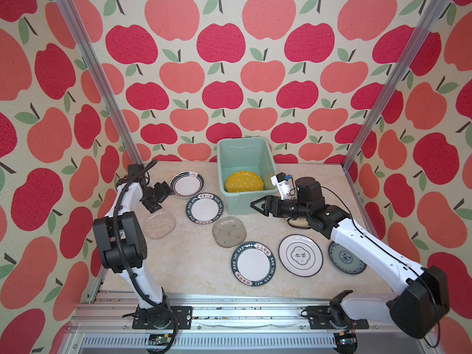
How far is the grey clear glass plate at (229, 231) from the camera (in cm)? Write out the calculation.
Endpoints: (212, 231), (246, 231)
Actual span ≈ 14.9 cm
Span in the image = 246 − 212 = 34 px
Focal length ≈ 220 px
Distance from the camera = focal length × actual span ÷ span in the image = 220 × 14.9 ÷ 34 = 96.4 cm
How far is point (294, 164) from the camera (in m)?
1.253
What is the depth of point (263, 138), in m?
1.112
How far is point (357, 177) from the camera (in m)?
1.169
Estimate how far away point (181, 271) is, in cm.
86.2
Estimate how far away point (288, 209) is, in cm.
66.3
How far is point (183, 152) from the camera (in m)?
1.205
